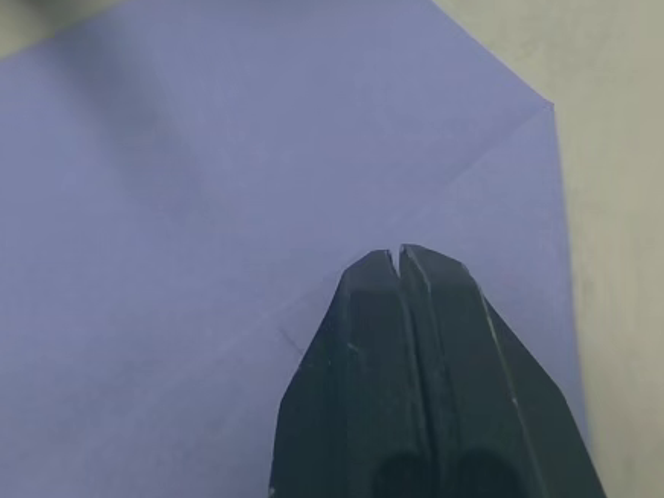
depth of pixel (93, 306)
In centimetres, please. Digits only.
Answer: 9.4
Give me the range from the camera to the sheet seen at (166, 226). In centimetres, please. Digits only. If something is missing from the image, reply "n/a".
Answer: 10.0
